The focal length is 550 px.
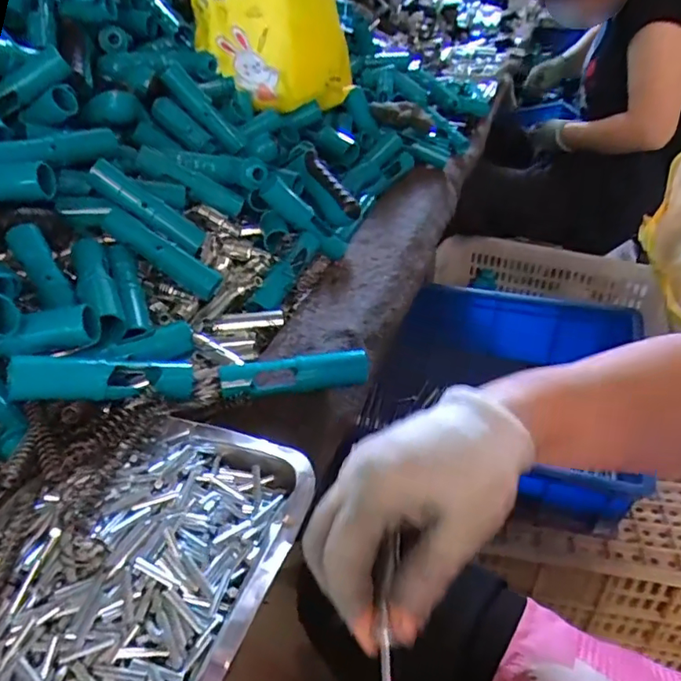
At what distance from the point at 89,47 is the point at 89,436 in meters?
0.547

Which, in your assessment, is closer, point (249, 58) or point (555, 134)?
point (249, 58)

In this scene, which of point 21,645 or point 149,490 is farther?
point 149,490

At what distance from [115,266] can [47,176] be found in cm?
9.2

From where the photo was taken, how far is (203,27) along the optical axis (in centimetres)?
72.5

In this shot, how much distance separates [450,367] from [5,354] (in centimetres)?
71.0

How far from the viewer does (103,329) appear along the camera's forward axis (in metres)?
0.422

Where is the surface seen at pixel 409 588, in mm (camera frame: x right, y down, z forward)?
(30, 107, 237)

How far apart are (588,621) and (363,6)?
1935 millimetres

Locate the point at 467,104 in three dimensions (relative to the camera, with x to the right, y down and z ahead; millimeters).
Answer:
(258, -479, 1111)

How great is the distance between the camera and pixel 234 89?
0.746 meters

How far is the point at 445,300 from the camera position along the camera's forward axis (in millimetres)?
859

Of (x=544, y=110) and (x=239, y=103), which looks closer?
(x=239, y=103)

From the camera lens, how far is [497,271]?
1413mm

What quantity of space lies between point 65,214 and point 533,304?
0.631 m

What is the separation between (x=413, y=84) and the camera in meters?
1.055

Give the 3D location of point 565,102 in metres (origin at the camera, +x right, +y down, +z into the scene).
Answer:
(0.777, -0.823, 1.889)

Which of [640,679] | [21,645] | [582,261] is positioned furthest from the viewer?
[582,261]

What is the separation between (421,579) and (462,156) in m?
0.884

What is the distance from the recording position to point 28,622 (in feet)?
0.925

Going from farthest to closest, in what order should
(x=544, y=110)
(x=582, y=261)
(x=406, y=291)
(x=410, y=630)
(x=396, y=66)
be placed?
(x=544, y=110) → (x=582, y=261) → (x=396, y=66) → (x=406, y=291) → (x=410, y=630)

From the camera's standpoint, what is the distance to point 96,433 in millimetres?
368

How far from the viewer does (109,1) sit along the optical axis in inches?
26.31
